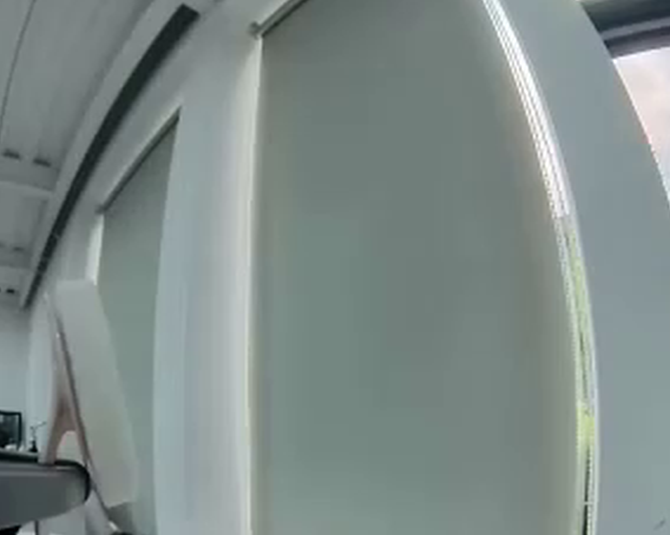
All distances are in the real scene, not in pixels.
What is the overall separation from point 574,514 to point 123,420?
626 mm

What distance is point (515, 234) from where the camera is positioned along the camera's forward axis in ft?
2.047

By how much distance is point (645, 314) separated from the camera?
36.3cm

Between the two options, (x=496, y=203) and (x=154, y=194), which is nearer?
(x=496, y=203)

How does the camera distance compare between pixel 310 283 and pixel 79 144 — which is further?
pixel 79 144

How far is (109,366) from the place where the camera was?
0.156 m

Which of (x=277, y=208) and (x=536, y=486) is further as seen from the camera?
(x=277, y=208)

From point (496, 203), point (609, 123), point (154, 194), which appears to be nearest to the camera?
point (609, 123)

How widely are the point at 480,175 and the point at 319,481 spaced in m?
0.749

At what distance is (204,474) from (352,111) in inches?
41.69

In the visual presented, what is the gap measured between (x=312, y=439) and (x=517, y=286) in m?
0.555

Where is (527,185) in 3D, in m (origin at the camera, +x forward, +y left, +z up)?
(0.636, -0.347, 0.163)

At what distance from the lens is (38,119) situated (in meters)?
2.098

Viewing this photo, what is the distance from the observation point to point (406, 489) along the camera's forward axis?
59.0 centimetres

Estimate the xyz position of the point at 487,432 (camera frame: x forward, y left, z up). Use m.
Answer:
(0.542, -0.268, -0.270)

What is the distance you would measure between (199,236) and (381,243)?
56.6 cm

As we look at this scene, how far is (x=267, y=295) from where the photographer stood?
3.282ft

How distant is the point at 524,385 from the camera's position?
0.532 metres

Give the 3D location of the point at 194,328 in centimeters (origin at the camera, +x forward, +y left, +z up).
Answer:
(94.6, 39.3, -15.9)

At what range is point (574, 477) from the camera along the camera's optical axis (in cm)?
43.3

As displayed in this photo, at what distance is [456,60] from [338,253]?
21.18 inches

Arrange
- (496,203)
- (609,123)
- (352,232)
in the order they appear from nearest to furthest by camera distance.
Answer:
(609,123), (496,203), (352,232)

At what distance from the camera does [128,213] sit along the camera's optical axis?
6.661 ft
